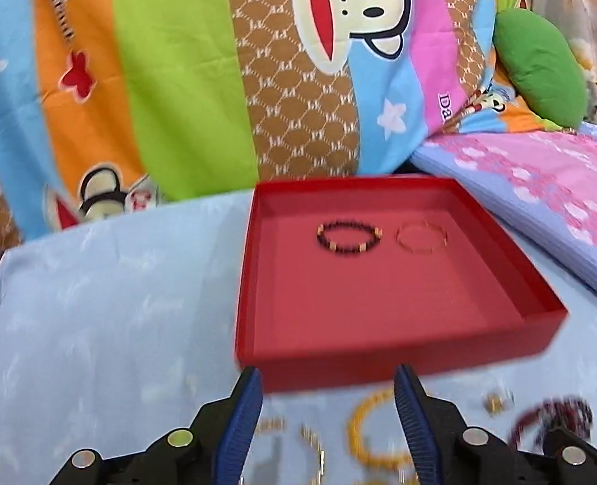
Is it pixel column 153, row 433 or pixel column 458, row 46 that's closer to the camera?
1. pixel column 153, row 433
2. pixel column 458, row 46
1
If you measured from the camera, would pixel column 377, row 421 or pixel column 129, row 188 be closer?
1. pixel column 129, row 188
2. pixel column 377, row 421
2
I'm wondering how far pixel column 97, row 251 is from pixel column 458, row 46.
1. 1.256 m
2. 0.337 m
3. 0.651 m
3
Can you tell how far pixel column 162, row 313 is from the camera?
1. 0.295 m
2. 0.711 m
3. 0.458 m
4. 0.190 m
1
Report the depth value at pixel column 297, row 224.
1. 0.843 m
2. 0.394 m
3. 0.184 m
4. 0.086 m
2
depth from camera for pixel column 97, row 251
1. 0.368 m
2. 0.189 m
1
